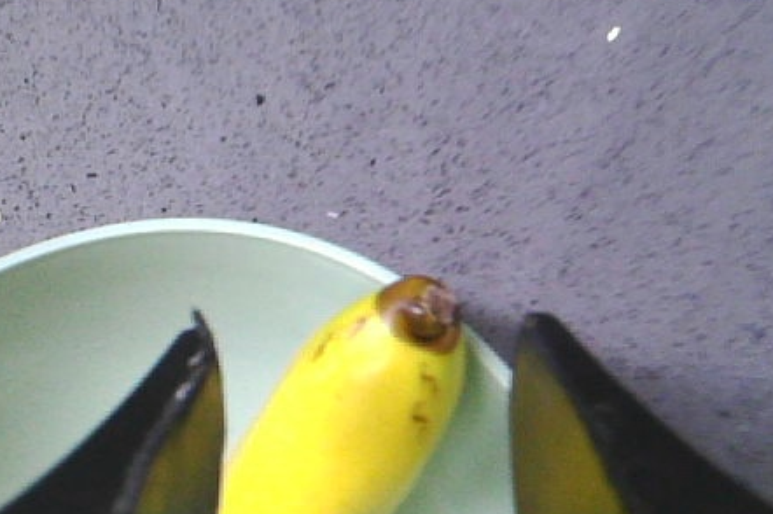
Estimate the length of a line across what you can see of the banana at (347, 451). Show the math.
Real span ≈ 3.4 cm
Endpoints: (269, 401), (407, 490)
Apparent span = √((407 - 269)² + (490 - 401)²) = 164 px
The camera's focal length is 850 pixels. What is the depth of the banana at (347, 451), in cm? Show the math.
Depth = focal length × real span / apparent span = 850 × 3.4 / 164 = 17.6 cm
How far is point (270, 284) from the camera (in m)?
0.21
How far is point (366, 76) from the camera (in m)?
0.34
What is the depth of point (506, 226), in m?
0.30
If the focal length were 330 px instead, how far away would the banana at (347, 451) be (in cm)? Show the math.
Depth = focal length × real span / apparent span = 330 × 3.4 / 164 = 6.8 cm
